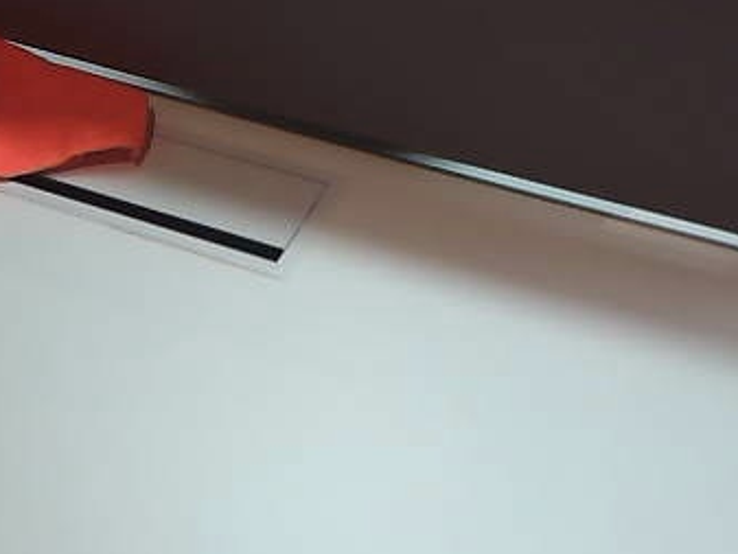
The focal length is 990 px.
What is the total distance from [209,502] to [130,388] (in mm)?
101

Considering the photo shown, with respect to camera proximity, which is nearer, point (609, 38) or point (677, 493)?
point (677, 493)

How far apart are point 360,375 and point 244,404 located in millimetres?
76

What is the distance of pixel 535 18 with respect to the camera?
63.7 centimetres

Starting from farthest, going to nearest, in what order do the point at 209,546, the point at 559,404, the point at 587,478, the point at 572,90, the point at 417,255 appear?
the point at 417,255 → the point at 572,90 → the point at 559,404 → the point at 587,478 → the point at 209,546

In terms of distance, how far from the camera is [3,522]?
549mm

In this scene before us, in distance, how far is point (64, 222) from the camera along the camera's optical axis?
2.376ft

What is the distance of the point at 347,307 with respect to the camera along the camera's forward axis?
672 mm

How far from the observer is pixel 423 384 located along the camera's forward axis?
24.65 inches

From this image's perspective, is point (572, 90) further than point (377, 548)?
Yes

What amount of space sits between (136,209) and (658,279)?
0.38 meters

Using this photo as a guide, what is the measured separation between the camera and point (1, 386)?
24.27 inches

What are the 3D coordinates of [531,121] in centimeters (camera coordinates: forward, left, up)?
(69.6, -11.1, 10.6)

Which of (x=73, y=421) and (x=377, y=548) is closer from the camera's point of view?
(x=377, y=548)

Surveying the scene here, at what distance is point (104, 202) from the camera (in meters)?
0.74

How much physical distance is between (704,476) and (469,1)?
325 mm

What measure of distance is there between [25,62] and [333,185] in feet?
0.91

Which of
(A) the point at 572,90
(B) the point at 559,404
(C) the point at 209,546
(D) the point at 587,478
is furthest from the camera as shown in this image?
(A) the point at 572,90

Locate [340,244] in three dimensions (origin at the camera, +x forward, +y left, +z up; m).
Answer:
(0.716, 0.020, 0.023)

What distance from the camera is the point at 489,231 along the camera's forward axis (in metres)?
0.73

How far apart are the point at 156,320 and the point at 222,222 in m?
0.10

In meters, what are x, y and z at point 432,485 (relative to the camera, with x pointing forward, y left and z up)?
(0.574, -0.037, -0.121)

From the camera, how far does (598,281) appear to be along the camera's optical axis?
2.279 ft
